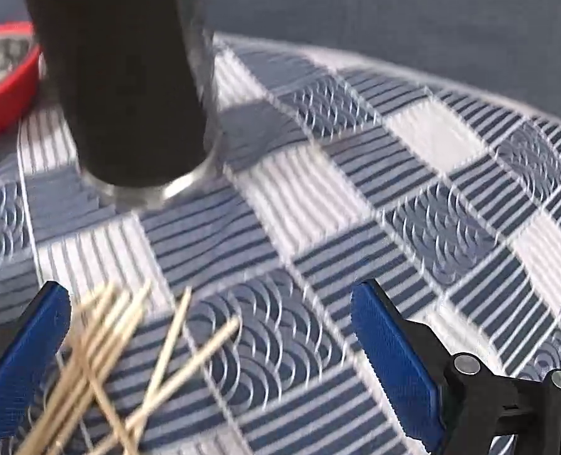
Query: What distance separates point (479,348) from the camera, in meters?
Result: 0.211 meters.
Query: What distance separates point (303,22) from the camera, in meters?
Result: 0.343 meters.
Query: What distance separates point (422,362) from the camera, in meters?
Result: 0.082 meters.
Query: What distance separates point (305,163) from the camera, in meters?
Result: 0.284 meters.
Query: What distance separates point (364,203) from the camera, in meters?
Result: 0.268 meters.
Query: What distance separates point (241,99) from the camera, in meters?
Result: 0.323 meters.
